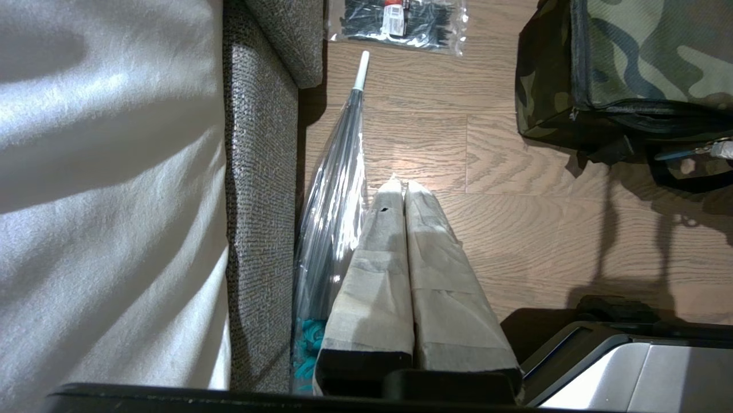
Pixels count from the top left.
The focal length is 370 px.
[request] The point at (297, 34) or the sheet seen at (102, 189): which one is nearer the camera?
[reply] the sheet seen at (102, 189)
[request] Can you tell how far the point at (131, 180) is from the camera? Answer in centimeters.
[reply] approximately 17.8 cm
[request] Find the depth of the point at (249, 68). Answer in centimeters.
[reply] approximately 30.6 cm
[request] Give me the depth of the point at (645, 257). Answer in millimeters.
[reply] approximately 596 mm
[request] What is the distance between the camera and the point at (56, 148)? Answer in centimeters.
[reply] approximately 13.7 cm
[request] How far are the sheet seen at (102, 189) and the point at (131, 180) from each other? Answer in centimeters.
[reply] approximately 1.8 cm
